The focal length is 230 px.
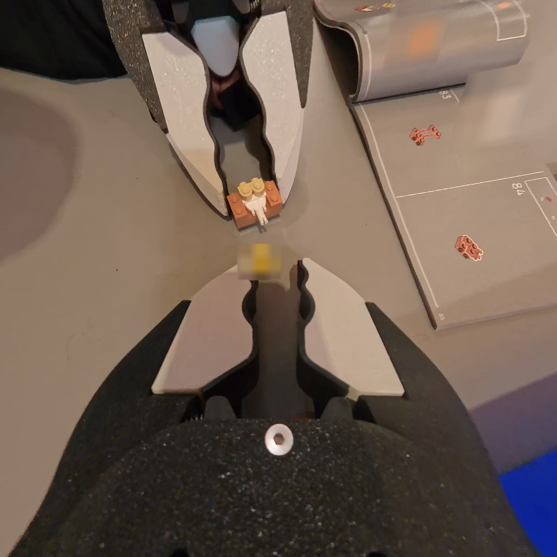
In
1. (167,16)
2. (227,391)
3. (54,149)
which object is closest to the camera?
(227,391)

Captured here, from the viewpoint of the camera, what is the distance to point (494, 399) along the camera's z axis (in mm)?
135

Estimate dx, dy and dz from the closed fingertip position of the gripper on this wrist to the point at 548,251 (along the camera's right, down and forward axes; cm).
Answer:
(18.2, -0.9, 1.4)

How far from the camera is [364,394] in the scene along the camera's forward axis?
0.063 meters

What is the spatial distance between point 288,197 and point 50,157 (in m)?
0.195

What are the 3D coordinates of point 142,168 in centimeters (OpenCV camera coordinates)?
(-10.7, -8.6, 18.4)

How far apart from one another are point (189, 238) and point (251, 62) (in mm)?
108

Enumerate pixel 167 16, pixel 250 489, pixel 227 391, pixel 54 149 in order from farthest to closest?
pixel 54 149, pixel 167 16, pixel 227 391, pixel 250 489

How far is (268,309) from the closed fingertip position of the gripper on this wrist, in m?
0.031

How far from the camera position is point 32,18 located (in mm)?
179

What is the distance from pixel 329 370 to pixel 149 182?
190mm

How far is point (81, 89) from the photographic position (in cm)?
20.9

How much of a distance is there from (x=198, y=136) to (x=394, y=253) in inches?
5.66

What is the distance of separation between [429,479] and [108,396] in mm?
75

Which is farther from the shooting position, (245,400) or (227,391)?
(245,400)

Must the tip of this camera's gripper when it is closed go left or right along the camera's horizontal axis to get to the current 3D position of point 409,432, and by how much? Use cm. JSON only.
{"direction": "right", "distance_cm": 3.1}

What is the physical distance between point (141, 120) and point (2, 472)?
0.253 metres

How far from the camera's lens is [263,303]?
0.502 feet

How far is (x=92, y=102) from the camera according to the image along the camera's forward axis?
0.670 ft

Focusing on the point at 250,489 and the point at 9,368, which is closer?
the point at 250,489

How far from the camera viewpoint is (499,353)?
142mm

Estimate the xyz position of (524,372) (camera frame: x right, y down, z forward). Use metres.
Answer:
(0.145, 0.055, 0.138)

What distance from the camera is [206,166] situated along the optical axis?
140 millimetres

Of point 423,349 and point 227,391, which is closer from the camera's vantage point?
point 227,391

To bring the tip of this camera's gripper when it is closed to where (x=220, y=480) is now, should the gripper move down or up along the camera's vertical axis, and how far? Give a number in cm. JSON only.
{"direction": "down", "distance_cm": 4.7}

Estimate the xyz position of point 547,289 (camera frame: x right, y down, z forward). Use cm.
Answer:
(17.3, 0.7, 15.0)

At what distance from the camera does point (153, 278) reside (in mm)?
159
